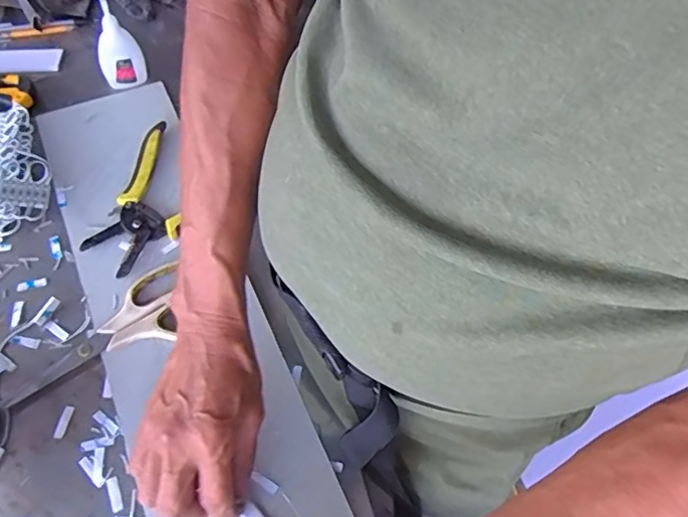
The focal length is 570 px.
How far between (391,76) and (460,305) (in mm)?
111

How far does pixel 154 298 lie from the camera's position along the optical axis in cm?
49.1

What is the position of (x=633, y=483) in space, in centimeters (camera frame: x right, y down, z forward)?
(14.6, 11.4, 29.4)

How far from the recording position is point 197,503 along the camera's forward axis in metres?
0.377

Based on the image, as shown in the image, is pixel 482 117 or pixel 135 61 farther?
pixel 135 61

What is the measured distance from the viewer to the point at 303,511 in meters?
0.421

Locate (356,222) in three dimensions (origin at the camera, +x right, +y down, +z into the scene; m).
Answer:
(0.006, -0.018, 0.283)

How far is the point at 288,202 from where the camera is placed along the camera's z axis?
12.35 inches

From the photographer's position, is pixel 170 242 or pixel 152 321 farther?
pixel 170 242

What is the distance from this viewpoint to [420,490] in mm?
451

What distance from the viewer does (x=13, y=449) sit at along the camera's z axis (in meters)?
0.427

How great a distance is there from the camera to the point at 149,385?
0.464 metres

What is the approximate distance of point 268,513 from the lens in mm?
416

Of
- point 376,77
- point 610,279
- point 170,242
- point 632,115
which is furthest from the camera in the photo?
point 170,242

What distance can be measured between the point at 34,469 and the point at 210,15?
14.09 inches

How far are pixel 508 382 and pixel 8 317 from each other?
1.374 ft

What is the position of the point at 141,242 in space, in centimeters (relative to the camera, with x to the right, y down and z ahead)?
(-18.8, -1.4, 51.5)

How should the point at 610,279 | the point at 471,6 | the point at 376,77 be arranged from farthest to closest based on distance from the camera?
the point at 376,77, the point at 610,279, the point at 471,6

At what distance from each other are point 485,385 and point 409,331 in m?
0.053

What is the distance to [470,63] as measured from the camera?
235 millimetres

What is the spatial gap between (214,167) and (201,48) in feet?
0.254

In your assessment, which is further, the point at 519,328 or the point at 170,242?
the point at 170,242

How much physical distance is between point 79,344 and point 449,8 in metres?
0.395
